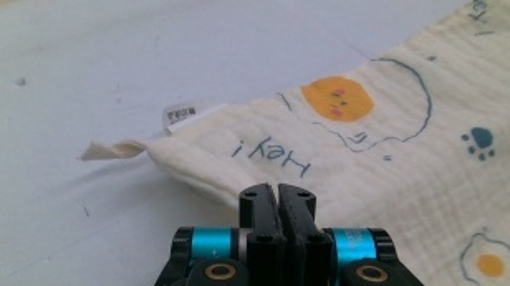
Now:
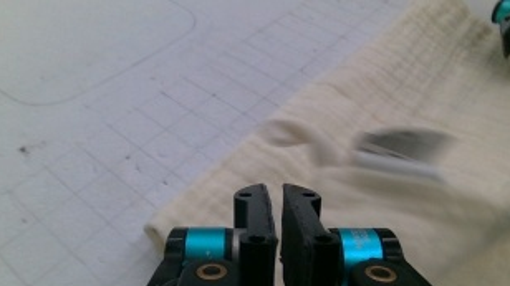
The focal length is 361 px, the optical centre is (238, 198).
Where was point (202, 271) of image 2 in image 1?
on the gripper
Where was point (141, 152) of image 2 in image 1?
out of view
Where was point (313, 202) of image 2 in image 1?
on the gripper
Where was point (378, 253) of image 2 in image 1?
on the gripper
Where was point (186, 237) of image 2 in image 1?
on the gripper
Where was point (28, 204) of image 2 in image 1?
out of view
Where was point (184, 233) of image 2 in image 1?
on the gripper
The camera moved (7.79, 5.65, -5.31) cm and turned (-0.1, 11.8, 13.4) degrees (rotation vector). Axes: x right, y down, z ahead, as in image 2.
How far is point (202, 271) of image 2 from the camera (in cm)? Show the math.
In image 1: it moves with the camera, so can't triangulate
Estimated depth: about 6.9 cm
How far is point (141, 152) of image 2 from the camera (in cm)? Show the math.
In image 1: out of view, so can't triangulate
Estimated depth: about 18.6 cm
